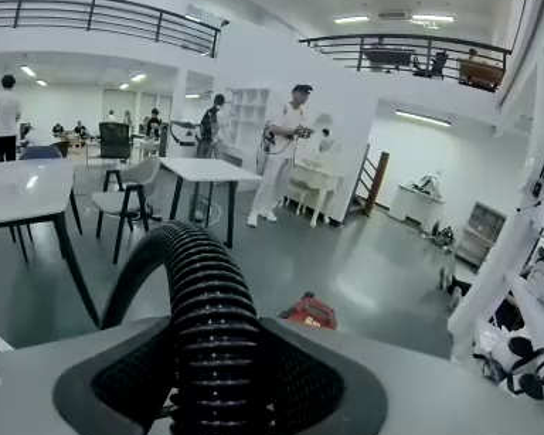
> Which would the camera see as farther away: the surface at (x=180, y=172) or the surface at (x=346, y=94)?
surface at (x=346, y=94)
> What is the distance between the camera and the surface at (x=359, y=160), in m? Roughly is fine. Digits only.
3.1
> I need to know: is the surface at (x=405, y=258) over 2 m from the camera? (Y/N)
Y
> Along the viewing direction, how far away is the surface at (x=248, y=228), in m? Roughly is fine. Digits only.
2.6
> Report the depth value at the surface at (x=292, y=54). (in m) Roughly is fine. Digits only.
3.3
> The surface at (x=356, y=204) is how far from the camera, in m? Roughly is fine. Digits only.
4.6
